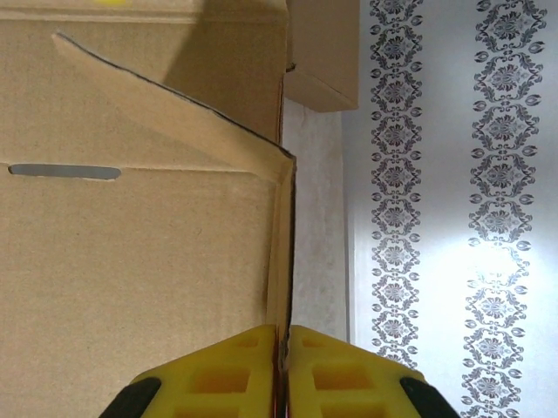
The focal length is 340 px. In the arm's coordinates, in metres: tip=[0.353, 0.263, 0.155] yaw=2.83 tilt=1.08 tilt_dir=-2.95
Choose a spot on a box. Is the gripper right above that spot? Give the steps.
Box: pixel (146, 256)
Where the gripper would land: (188, 320)
Offset right in the picture: about -0.008 m
Offset up in the picture: about 0.021 m
Picture right, in the arm's axes = (cos(yaw), sin(yaw)) = (cos(2.83), sin(2.83)) = (-0.952, 0.307)
Picture up, in the arm's axes = (-sin(yaw), cos(yaw)) = (-0.307, -0.952)
Move = offset right * picture right + offset up * picture up = -0.008 * (-0.952, 0.307) + 0.021 * (-0.307, -0.952) = (0.001, -0.022) m
Goal = tip + move = (0.353, 0.263) + (0.001, -0.022) = (0.354, 0.241) m
Length of the move = sqrt(0.001^2 + (-0.022)^2) = 0.022 m
Lined up (within 0.02 m)? 0.022 >= 0.02, so no
